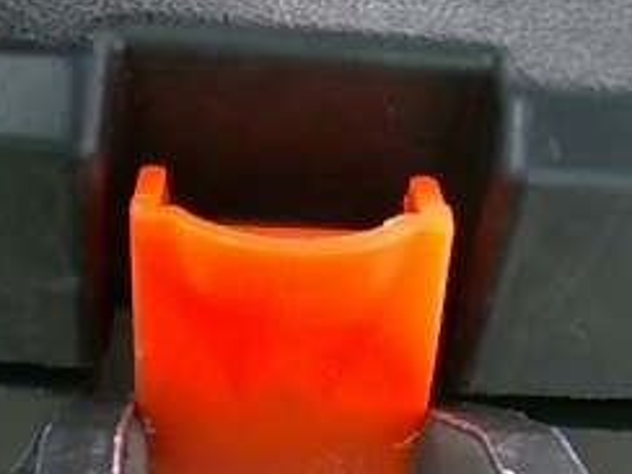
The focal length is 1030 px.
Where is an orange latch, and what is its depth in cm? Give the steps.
Pixel: (283, 338)
Edge pixels: (134, 341), (437, 350)
Size in pixels = √((437 - 134)² + (350 - 341)²) = 303 px
Actual size ≈ 2.7 cm
Distance = focal length × actual size / size in pixels = 1030 × 2.7 / 303 = 9.2 cm
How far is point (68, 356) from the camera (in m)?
0.100
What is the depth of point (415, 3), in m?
0.097
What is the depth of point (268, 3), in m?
0.094
